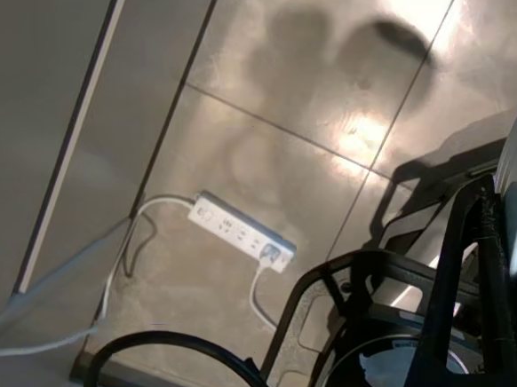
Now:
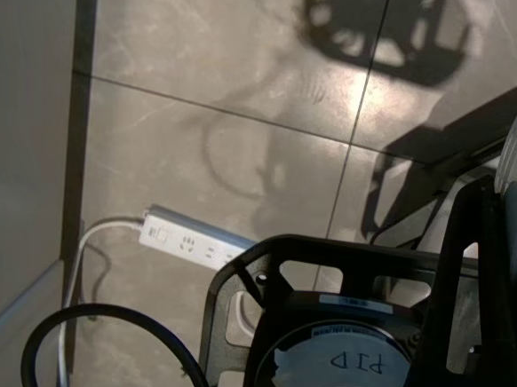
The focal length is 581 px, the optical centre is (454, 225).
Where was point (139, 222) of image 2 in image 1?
[191, 202]
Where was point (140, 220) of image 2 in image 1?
[192, 200]
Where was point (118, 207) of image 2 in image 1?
[176, 187]
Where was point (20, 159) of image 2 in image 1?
[136, 133]
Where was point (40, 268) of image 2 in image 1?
[111, 222]
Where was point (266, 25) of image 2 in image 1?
[325, 69]
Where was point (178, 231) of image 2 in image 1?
[220, 214]
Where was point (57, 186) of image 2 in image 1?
[145, 159]
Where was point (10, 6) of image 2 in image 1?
[169, 28]
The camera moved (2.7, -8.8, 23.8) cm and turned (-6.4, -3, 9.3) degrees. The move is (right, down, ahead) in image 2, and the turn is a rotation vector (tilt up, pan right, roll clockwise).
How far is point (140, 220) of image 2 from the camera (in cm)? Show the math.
Same point in image 1: (192, 200)
Lens distortion: small
With the camera's turn undone = (192, 200) rotated by (6.4, 3, -9.3) degrees = (220, 176)
Shift in x = 220 - 140 = 80 px
Pixels from centre = 220 - 454 = -234 px
Depth = (focal length * move right - pixels from centre * move ahead) / shift = (581 * 2.7 - (-234) * 23.8) / 80 = (1568.7 - (-5569.2)) / 80 = 7137.9 / 80 = 89.2 cm
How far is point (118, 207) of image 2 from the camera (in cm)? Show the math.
Same point in image 1: (176, 187)
Lens distortion: small
With the camera's turn undone = (176, 187) rotated by (6.4, 3, -9.3) degrees = (202, 166)
Shift in x = 202 - 118 = 84 px
Pixels from centre = 202 - 454 = -252 px
Depth = (focal length * move right - pixels from centre * move ahead) / shift = (581 * 2.7 - (-252) * 23.8) / 84 = (1568.7 - (-5997.6)) / 84 = 7566.3 / 84 = 90.1 cm
